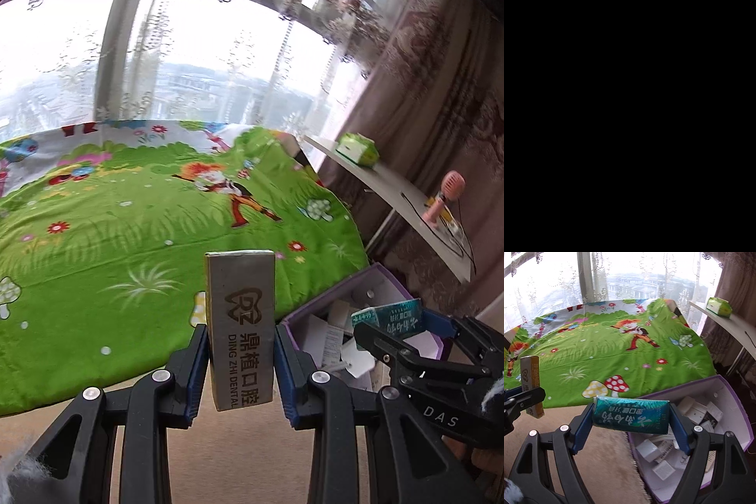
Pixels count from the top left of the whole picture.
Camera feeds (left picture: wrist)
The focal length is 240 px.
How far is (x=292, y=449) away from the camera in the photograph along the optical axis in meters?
0.173

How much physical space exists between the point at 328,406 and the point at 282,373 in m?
0.027

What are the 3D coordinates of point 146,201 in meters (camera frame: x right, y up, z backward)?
(-0.184, 0.090, -0.384)

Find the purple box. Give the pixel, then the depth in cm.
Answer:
[325, 300], 36.2 cm

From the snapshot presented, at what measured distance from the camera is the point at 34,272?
21.6cm

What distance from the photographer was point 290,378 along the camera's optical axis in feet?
0.251

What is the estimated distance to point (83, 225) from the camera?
0.301 m

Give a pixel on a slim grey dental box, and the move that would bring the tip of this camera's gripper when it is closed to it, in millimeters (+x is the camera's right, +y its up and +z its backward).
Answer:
(241, 326), offset (3, 12, 28)

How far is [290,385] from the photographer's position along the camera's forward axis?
2.90 inches

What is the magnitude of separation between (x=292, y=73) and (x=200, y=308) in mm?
801

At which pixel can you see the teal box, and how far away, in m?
[387, 316], 0.153 m

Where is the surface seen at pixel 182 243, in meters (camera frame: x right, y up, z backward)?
(-0.101, 0.013, -0.337)

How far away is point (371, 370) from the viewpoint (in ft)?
1.200

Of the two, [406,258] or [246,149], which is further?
[406,258]

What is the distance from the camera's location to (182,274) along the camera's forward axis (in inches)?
11.62

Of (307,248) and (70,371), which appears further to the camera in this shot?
(307,248)

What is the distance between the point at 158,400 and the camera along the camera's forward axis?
0.063 metres

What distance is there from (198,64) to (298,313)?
0.704m

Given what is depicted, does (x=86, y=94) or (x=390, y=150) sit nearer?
(x=86, y=94)

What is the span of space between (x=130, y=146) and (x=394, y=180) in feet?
2.946
